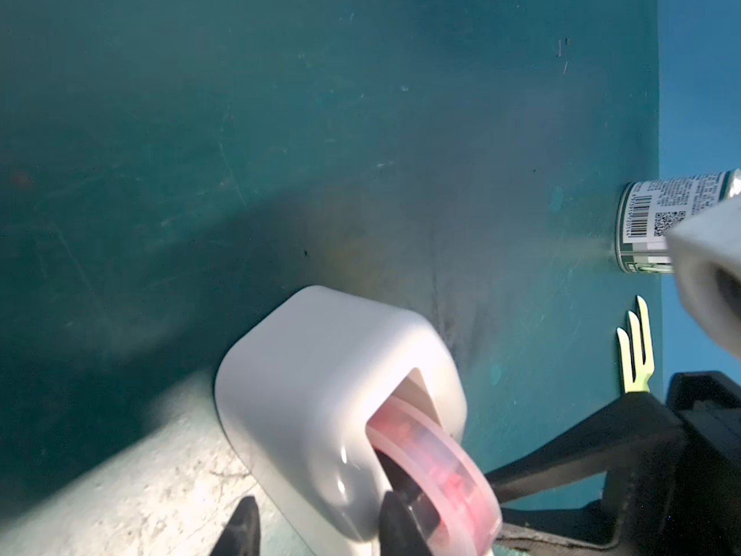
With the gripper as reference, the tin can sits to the right.
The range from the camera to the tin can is 30.1 centimeters.
